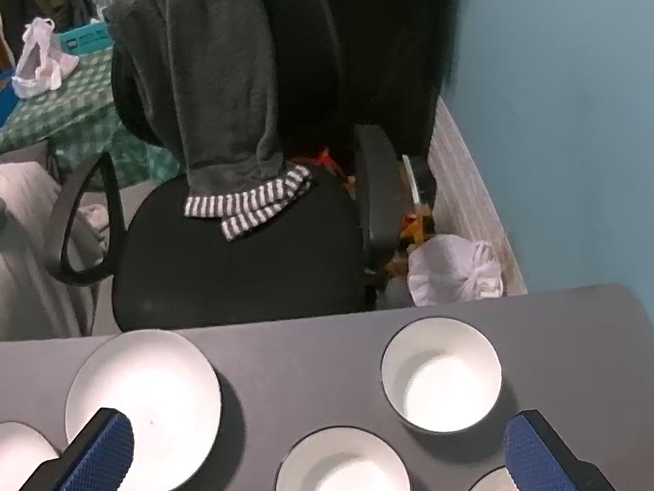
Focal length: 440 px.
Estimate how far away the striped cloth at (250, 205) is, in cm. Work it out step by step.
Real size: about 20.2 cm
Edges: (207, 218), (308, 189)
Size in pixels = sqrt((308 - 207)^2 + (218 - 189)^2) = 105 px
Distance from the camera = focal length * real size / size in pixels = 440 * 20.2 / 105 = 84.6 cm
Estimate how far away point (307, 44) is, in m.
0.674
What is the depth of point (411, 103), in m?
1.112
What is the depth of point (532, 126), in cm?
67.7
